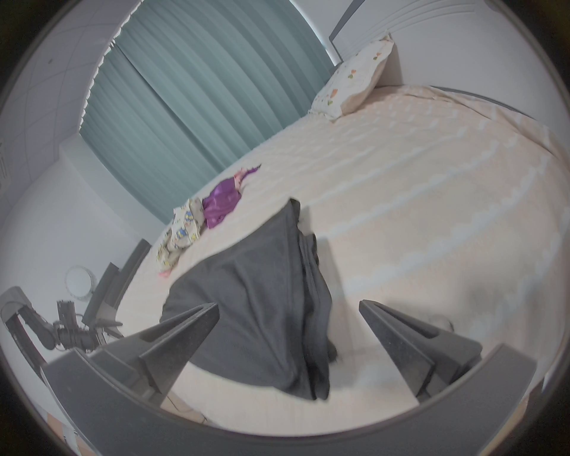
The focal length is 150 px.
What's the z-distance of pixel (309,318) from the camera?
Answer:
12.3 cm
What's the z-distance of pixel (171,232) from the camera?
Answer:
46.5 cm
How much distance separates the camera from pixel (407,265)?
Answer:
11.3 cm
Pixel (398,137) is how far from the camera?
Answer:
23.1 cm
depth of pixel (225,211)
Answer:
43.9 cm
